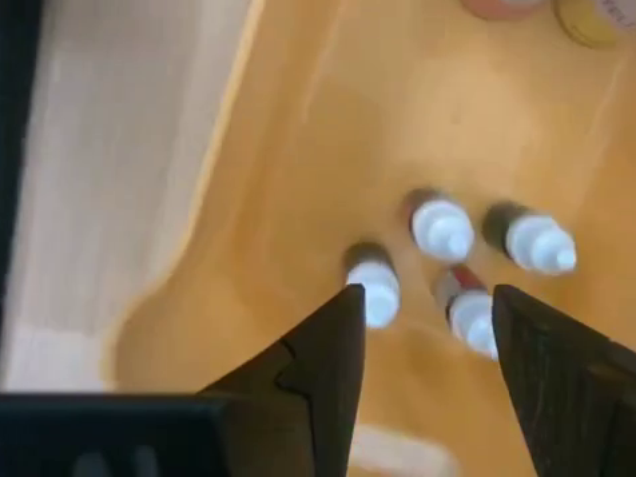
true width of the bottle at (524, 234) (m) = 0.019
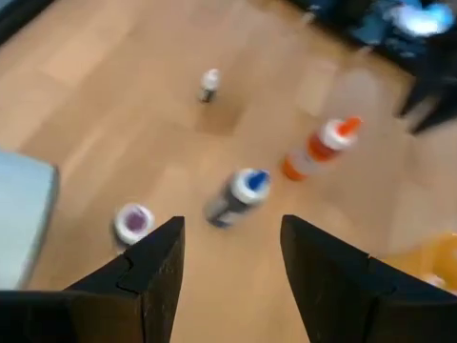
true width of the orange bottle at (331, 139) (m) = 0.033
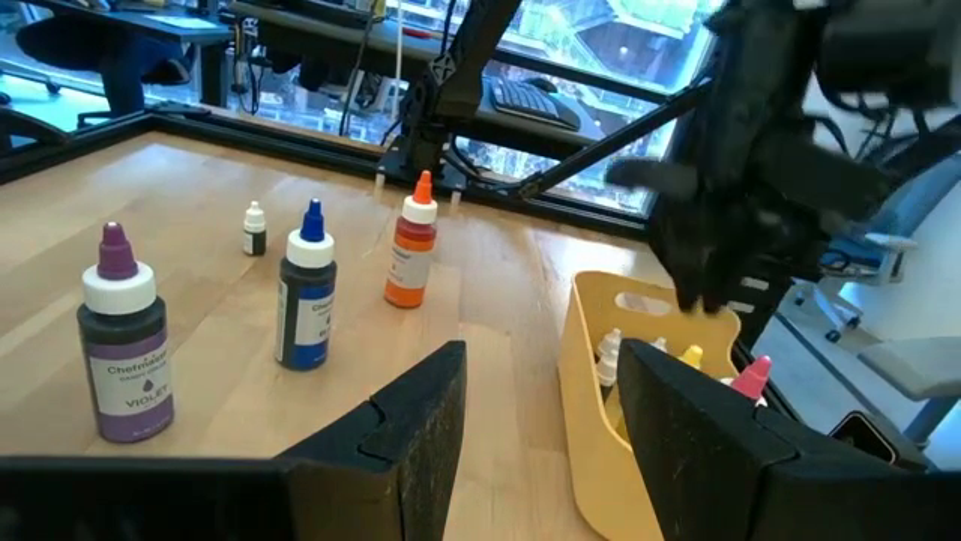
true width of the blue-capped bottle at (308, 268) (m) = 0.034
